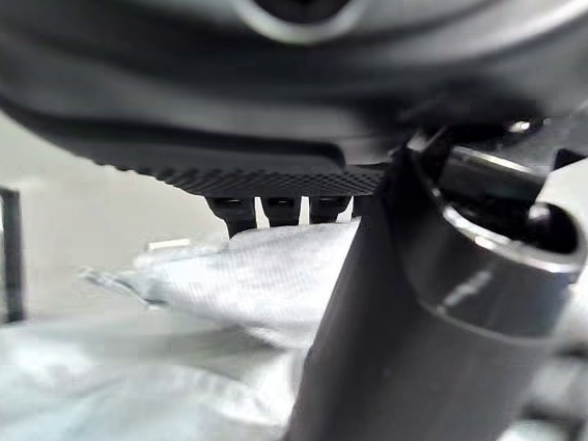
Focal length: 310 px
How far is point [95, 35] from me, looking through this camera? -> 2.0 inches
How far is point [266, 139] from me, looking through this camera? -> 2.8 inches
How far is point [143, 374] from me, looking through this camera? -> 7.9 inches
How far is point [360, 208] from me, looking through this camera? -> 4.6 inches
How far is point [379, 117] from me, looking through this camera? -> 2.6 inches
